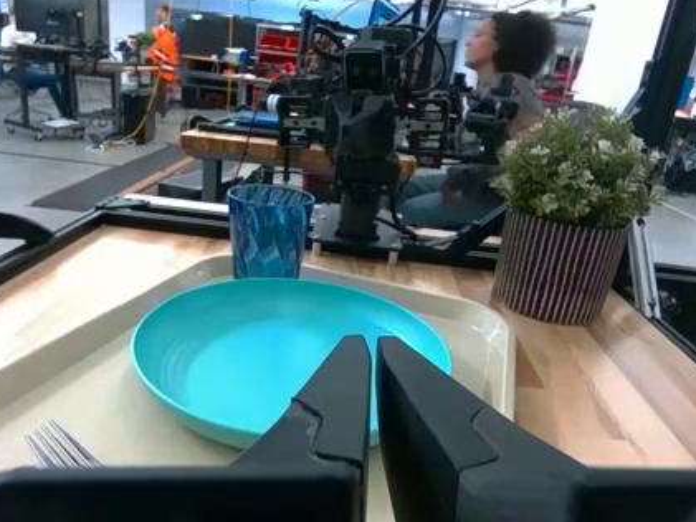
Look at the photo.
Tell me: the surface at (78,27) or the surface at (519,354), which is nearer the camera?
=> surface at (519,354)
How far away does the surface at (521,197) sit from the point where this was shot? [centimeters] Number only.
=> 61.4
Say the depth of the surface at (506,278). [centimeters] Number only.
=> 65.5
